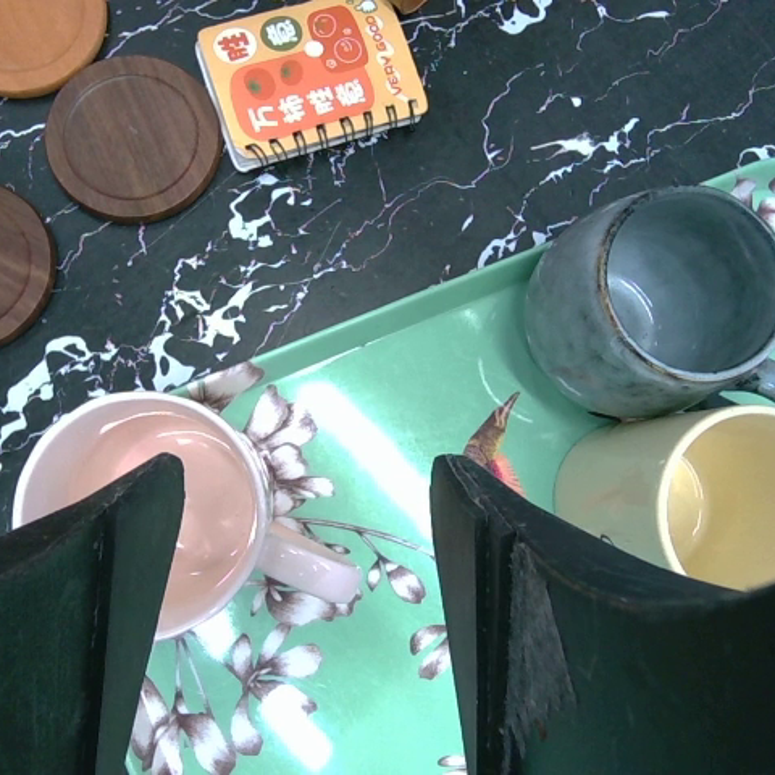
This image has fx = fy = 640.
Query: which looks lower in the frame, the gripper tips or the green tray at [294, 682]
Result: The green tray at [294, 682]
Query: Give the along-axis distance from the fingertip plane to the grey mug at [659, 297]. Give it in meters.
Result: 0.15 m
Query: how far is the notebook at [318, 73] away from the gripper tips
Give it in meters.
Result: 0.26 m
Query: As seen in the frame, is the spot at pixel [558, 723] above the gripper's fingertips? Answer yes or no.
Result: No
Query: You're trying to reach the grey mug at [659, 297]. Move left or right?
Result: Right
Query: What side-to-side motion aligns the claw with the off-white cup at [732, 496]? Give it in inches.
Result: 8 in right
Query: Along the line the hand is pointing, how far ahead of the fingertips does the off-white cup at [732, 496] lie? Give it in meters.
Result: 0.06 m
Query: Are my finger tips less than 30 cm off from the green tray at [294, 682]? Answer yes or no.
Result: Yes
